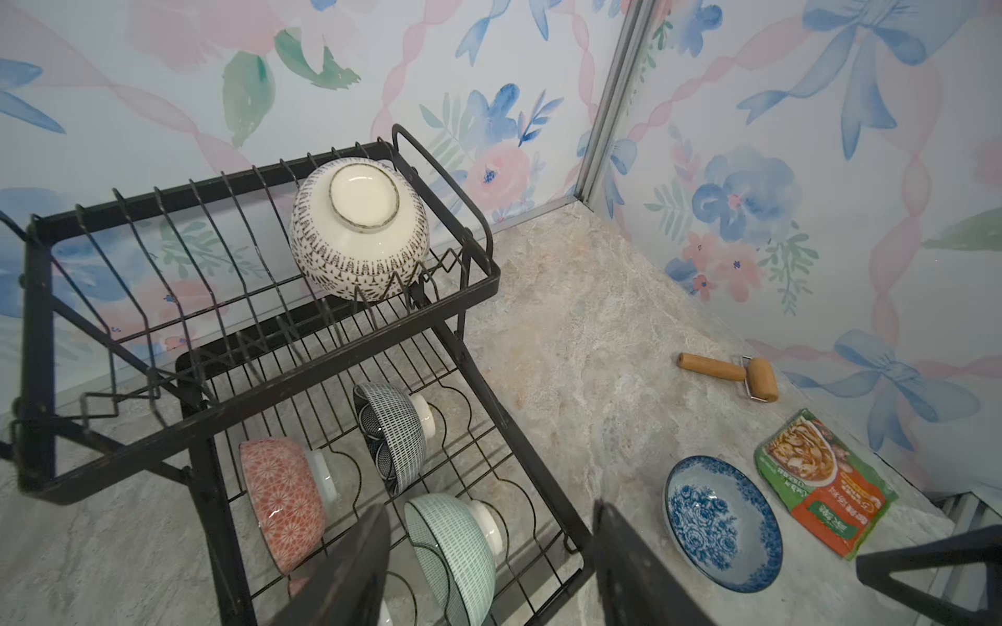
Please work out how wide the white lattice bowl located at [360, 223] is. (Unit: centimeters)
I'd estimate 10.3 cm.

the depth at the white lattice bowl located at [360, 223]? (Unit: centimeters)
The white lattice bowl located at [360, 223] sits about 25.3 cm away.

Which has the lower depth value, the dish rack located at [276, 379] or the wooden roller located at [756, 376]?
Pretty sure it's the dish rack.

